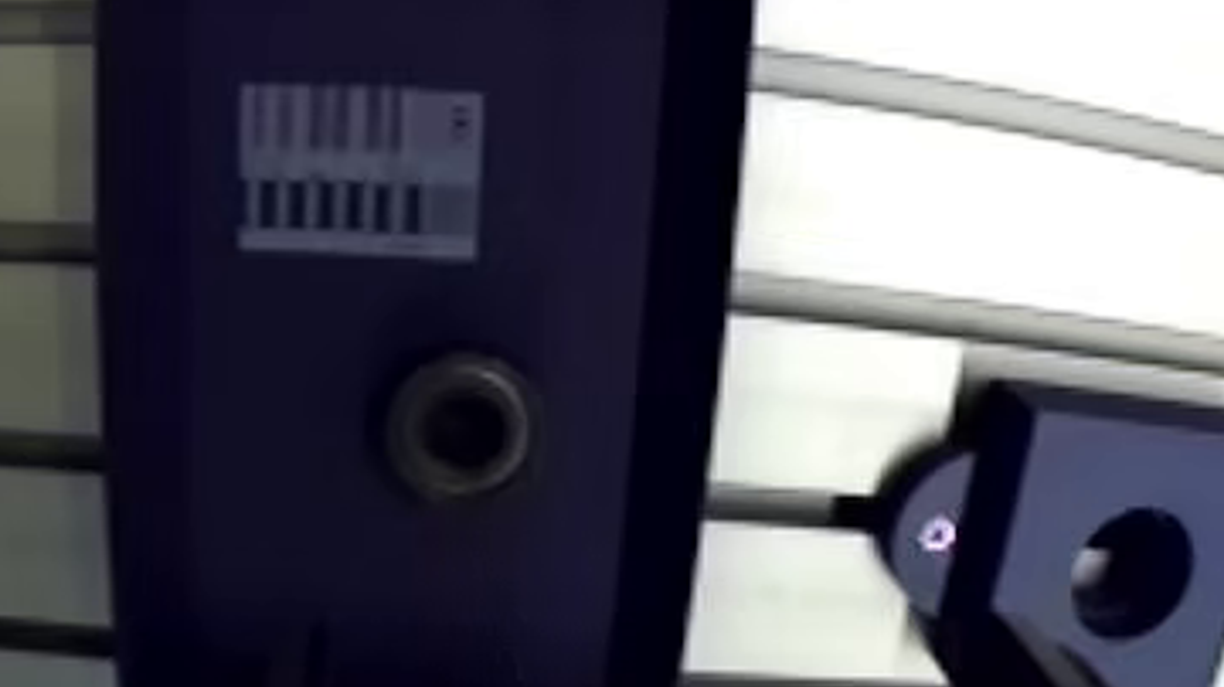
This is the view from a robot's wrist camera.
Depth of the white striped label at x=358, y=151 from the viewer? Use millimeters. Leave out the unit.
263

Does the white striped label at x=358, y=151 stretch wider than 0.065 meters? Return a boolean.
False

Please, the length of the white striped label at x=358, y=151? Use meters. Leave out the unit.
0.050

